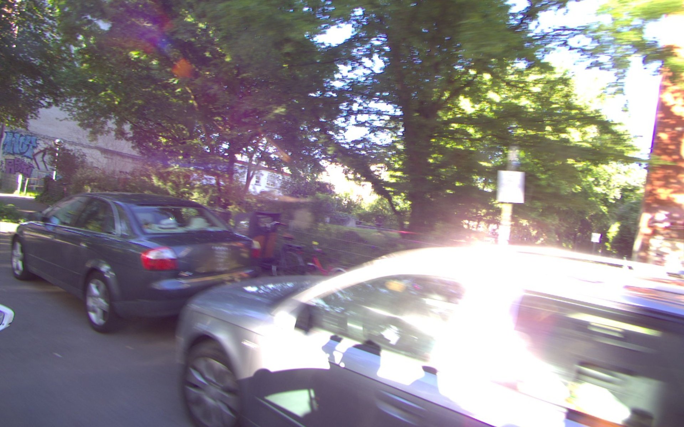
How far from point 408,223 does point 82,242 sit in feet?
19.9

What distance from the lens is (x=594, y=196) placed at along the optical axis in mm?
30087

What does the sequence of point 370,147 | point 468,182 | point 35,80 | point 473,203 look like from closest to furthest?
point 468,182 < point 473,203 < point 370,147 < point 35,80

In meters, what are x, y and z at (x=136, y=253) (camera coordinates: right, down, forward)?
(-2.05, 0.29, 3.48)

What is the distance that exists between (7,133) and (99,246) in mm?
29342

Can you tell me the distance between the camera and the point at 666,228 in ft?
30.3

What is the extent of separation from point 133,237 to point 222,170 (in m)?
9.29

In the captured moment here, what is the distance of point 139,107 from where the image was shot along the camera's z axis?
14243 mm

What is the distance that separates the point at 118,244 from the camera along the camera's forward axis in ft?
12.1

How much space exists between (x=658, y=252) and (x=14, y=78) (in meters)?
19.9

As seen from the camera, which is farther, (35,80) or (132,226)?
(35,80)

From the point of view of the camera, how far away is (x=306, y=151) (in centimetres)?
1131

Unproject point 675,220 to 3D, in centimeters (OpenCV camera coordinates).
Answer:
(863, -8, 915)

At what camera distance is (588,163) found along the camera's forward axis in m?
6.05

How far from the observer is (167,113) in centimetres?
1508

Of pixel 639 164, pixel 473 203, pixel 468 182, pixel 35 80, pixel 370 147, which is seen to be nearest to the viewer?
pixel 639 164

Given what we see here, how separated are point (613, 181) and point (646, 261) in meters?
26.4

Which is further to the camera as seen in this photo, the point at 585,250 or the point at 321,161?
the point at 585,250

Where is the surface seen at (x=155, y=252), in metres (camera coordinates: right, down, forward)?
(-1.85, 0.28, 3.45)

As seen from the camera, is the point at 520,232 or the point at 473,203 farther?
the point at 520,232

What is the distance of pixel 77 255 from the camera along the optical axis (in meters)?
4.04

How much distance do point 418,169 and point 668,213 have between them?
281 inches

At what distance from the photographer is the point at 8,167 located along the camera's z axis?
2425cm
